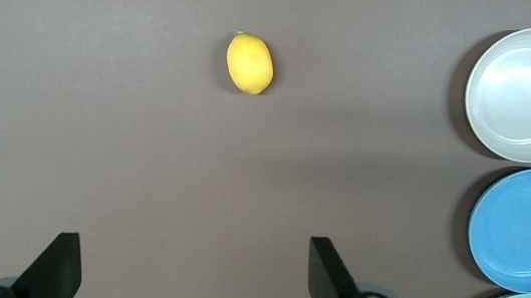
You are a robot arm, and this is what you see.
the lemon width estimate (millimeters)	63
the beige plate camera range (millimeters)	579
